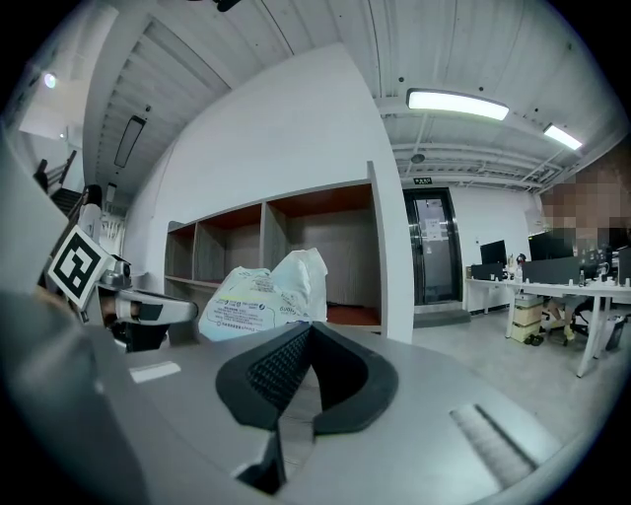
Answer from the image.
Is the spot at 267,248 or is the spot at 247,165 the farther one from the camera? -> The spot at 247,165
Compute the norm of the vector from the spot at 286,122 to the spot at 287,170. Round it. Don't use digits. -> Twenty-eight centimetres
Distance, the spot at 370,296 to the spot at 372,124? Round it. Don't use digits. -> Fifty-six centimetres
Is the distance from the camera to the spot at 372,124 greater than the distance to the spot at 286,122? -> No
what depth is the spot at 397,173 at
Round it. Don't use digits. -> Thirty-seven centimetres
